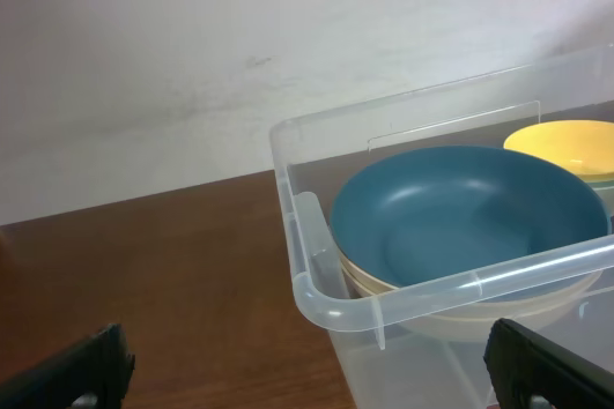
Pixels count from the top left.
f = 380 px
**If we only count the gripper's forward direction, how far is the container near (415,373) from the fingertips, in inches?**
Approx. 4.4 in

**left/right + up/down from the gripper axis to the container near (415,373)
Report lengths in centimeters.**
Right: 7.2 cm / down: 14.6 cm

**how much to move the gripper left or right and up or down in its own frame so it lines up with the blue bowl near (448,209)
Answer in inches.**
Right: 5.3 in / down: 3.7 in

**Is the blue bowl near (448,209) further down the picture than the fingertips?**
No

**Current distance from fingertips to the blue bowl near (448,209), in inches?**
Approx. 12.2 in

